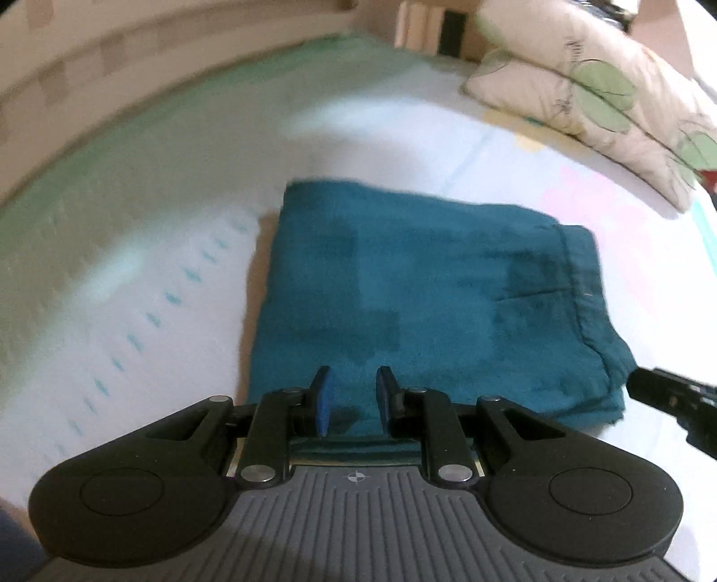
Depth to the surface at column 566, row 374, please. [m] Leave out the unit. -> 0.194
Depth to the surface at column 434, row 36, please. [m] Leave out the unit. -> 0.790
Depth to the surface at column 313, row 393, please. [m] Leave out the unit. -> 0.103
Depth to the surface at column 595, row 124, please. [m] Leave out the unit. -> 0.456
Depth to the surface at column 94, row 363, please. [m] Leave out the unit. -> 0.204
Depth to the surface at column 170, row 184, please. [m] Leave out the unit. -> 0.341
